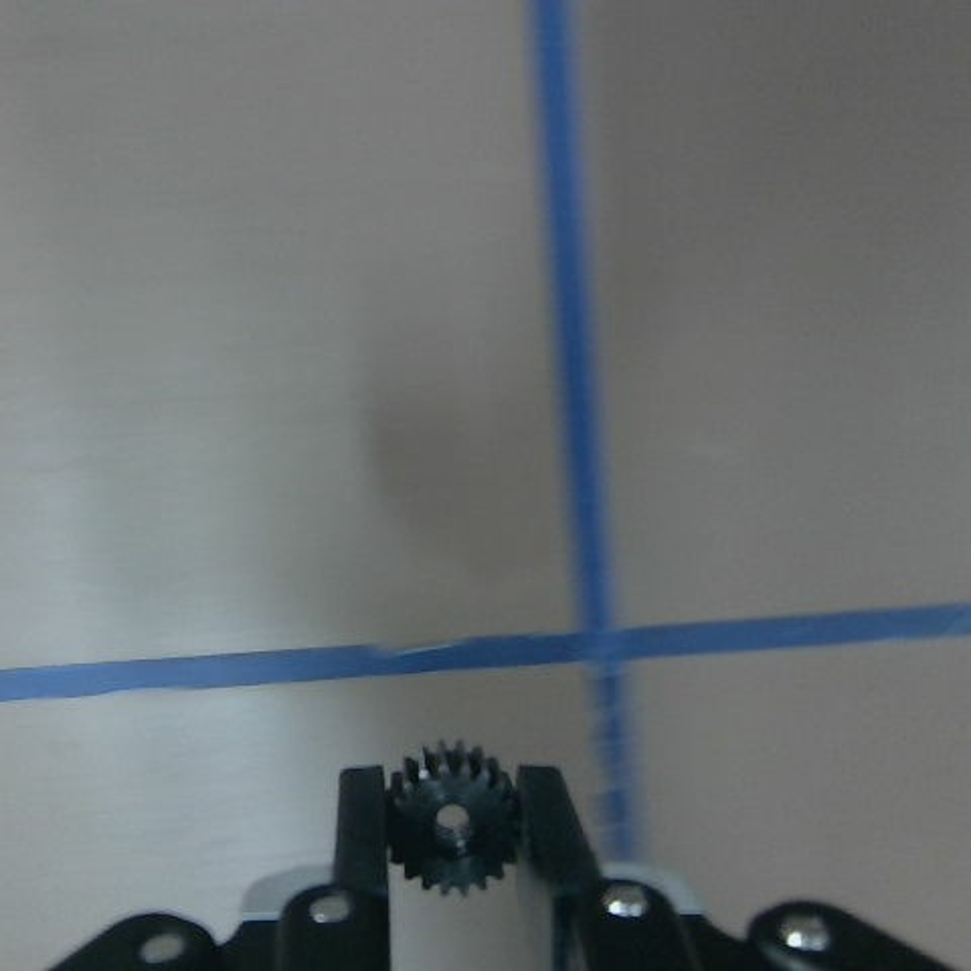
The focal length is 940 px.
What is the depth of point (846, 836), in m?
0.282
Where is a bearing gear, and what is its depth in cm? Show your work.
Position in the image: (450, 800)
Edge pixels: (453, 747), (453, 887)
Size in pixels = 887 - 747 = 140 px
Physical size ≈ 2.1 cm
Distance = focal length · physical size / size in pixels = 940 · 2.1 / 140 = 14.1 cm
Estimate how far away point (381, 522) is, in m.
0.261
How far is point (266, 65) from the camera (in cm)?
23.7
